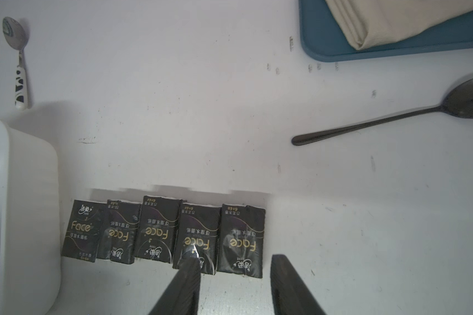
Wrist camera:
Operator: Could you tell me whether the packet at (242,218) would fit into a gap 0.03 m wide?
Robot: No.
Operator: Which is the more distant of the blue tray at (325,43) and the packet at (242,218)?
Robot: The blue tray.
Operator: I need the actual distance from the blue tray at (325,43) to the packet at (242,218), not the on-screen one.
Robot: ~0.209 m.
